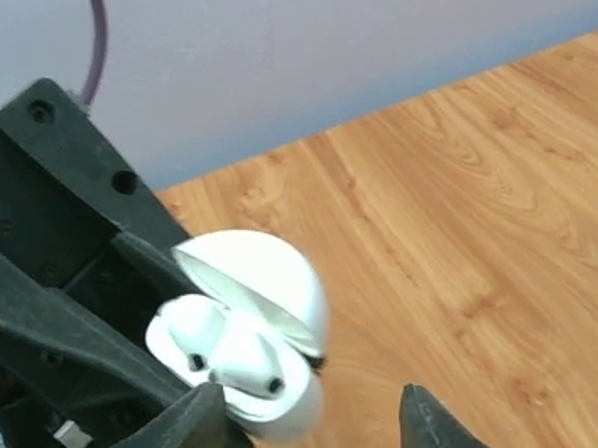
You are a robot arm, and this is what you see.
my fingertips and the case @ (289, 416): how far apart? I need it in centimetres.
roughly 0.6 cm
